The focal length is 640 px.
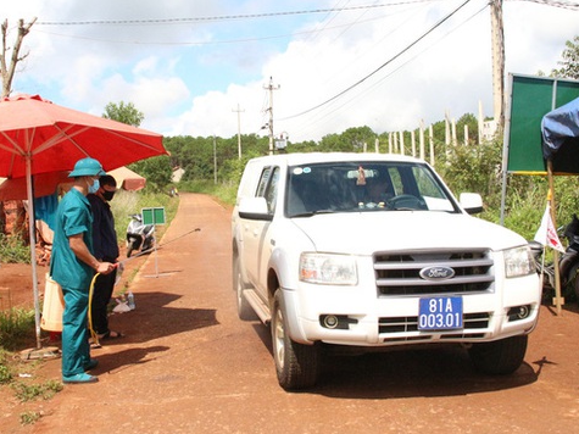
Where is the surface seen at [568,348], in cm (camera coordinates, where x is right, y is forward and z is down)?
(269, 624, 126)

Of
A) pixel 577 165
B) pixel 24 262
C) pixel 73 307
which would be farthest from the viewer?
pixel 24 262

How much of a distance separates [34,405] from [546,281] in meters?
6.76

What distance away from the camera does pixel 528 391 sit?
4.89 metres

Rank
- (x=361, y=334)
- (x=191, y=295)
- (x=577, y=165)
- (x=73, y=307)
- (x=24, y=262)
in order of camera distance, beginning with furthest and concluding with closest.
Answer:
(x=24, y=262)
(x=191, y=295)
(x=577, y=165)
(x=73, y=307)
(x=361, y=334)

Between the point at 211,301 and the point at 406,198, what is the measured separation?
4134 mm

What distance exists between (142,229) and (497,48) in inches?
391

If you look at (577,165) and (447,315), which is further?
(577,165)

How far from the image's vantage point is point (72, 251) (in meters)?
5.55

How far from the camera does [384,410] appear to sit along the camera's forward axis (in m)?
4.54

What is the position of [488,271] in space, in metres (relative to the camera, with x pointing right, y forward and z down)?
(1.42, 4.60, 0.39)

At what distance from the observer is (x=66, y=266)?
18.2 feet

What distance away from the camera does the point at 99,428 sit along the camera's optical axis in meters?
4.43

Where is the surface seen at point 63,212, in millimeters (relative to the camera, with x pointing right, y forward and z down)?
(-1963, 5472, -37)

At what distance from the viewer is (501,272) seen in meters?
4.57

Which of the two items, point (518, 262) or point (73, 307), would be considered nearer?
point (518, 262)

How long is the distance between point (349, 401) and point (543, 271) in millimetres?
4206

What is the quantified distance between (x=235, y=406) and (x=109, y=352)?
2.39 meters

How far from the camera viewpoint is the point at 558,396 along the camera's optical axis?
4.78 m

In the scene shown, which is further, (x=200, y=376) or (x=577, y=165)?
(x=577, y=165)

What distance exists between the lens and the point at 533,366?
5600mm

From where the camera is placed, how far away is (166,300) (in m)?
9.40

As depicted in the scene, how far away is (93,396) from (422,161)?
12.4 ft
